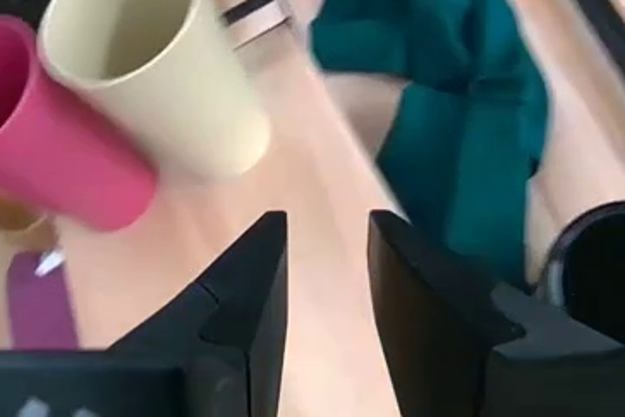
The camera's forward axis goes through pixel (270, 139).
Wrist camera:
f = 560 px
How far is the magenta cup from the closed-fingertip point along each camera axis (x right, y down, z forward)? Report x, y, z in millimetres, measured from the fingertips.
(-117, -21, 137)
